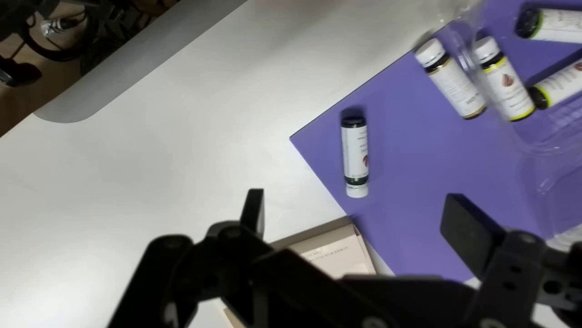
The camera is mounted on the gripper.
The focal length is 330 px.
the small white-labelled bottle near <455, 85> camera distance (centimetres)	29.3
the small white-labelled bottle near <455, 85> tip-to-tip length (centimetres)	8.2
